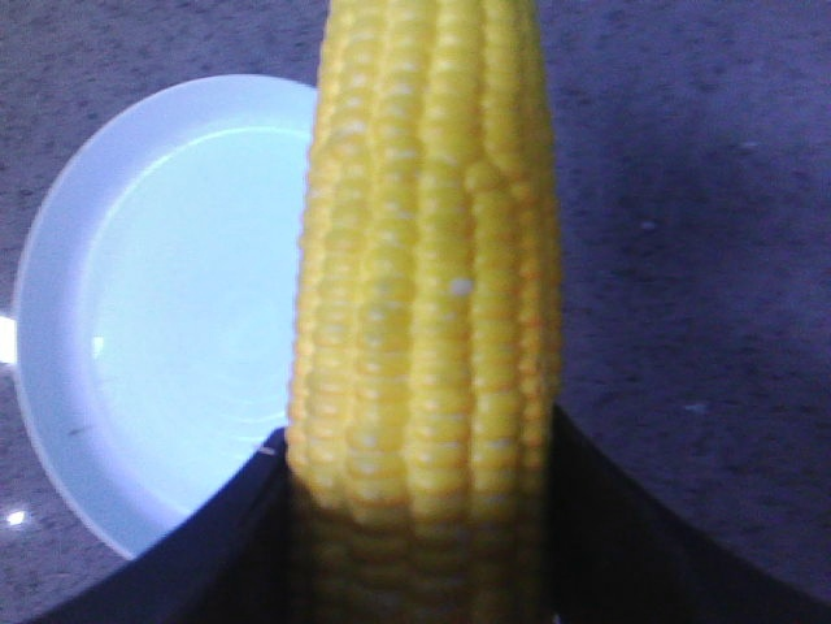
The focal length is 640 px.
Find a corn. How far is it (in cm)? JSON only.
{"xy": [425, 377], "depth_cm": 8.4}
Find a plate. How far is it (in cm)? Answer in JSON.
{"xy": [153, 293], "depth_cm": 25.9}
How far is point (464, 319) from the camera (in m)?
0.086
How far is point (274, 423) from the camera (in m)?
0.237
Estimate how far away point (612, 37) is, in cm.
22.2
